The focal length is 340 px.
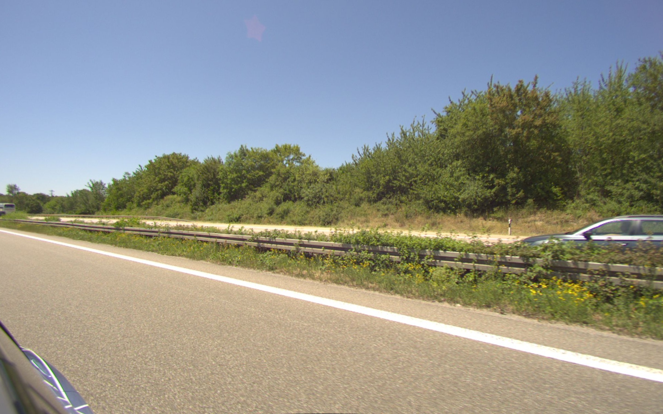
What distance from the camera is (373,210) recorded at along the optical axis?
3488cm

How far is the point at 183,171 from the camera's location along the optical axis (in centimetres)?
6225

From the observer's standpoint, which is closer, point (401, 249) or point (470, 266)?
point (470, 266)

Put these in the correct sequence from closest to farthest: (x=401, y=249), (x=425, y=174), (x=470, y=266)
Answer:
(x=470, y=266) → (x=401, y=249) → (x=425, y=174)

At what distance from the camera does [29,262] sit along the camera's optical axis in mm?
10186

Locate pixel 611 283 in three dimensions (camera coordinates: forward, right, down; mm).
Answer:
(4991, 4133, 1091)

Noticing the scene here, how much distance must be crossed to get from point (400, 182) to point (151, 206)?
53.3 meters

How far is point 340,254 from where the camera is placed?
8396 millimetres

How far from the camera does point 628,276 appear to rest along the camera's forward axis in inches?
197

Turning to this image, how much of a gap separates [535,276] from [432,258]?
5.94 feet

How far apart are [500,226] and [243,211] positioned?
107 feet

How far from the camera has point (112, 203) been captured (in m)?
77.7

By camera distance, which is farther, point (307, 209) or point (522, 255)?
point (307, 209)

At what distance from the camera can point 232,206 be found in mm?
49956

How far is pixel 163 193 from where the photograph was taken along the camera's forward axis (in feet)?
219

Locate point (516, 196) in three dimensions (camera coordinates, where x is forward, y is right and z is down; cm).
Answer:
(2687, 1482, -73)

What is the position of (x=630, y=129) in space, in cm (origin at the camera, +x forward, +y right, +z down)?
(2285, 2014, -490)

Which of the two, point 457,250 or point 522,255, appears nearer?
point 522,255

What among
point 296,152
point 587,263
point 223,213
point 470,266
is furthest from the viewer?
point 296,152

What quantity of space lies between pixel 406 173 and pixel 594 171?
49.0 ft

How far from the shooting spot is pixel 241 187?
51.7 metres

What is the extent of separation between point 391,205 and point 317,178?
11.9 m

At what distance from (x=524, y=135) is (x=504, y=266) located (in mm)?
22902
